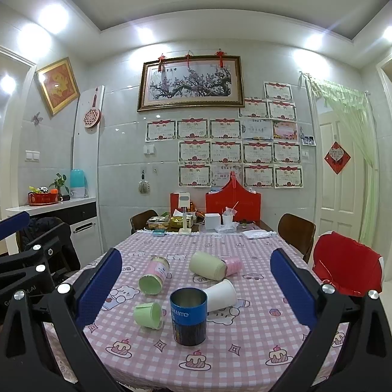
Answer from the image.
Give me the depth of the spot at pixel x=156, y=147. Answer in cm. roughly 160 centimeters
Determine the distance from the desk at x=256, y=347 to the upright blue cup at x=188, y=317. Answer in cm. roughly 16 centimeters
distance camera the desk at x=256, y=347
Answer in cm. roughly 26 centimeters
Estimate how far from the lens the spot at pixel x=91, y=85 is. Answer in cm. roughly 164 centimeters
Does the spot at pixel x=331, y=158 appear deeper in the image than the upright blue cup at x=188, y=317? yes
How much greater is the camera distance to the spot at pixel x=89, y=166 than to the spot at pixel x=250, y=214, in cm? roughly 31 centimeters
